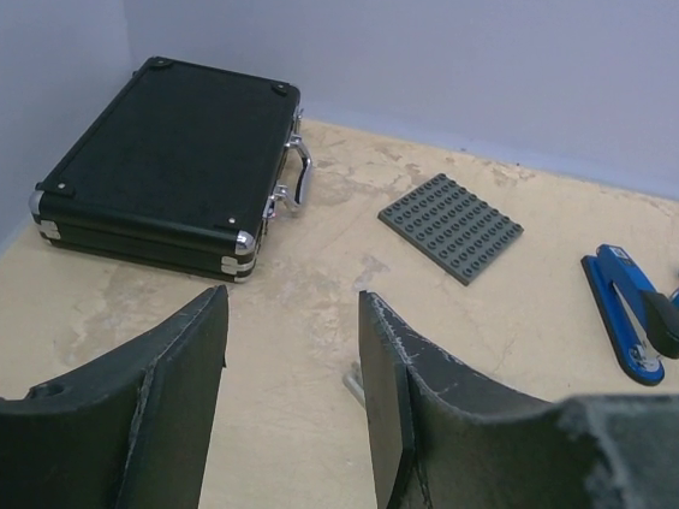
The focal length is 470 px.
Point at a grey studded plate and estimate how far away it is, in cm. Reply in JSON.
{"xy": [453, 226], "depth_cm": 54.4}
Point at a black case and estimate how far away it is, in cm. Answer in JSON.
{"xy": [168, 183], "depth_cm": 44.7}
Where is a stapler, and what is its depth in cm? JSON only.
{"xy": [656, 331], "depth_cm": 42.1}
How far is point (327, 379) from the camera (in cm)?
39.7
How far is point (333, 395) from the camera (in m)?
0.389
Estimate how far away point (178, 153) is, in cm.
48.0
